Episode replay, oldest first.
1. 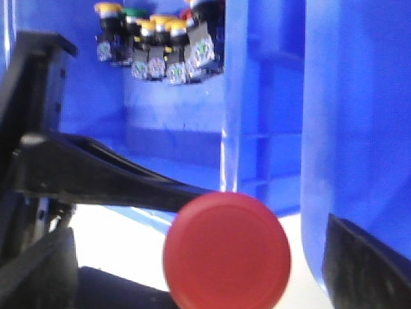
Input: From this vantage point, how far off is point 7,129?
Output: around 15.4 cm
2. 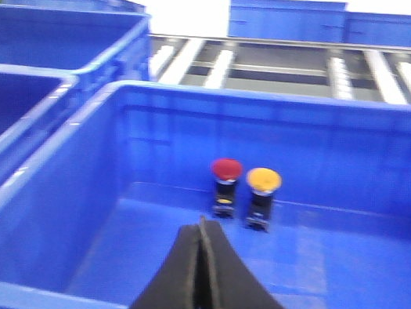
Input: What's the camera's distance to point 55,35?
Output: around 75.3 cm
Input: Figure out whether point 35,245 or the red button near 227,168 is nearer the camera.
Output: point 35,245
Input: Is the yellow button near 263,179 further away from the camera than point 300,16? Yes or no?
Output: no
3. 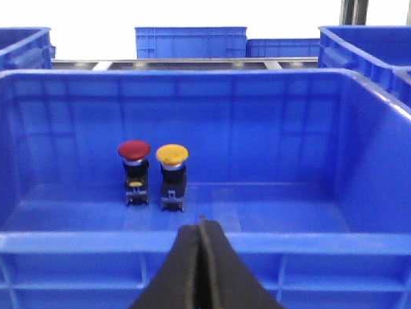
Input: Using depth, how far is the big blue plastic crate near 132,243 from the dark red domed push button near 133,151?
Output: around 26.6 cm
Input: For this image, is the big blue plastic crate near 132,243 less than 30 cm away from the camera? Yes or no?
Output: yes
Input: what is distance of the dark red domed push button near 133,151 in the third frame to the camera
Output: around 43.7 cm
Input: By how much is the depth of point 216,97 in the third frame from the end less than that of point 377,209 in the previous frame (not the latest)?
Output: 6.6 cm
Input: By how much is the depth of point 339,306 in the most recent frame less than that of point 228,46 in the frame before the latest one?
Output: 74.0 cm
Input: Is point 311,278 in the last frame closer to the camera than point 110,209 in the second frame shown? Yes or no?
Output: yes
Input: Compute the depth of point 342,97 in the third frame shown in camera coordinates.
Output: around 44.5 cm
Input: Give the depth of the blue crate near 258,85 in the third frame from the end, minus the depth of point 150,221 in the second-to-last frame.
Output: -28.5 cm
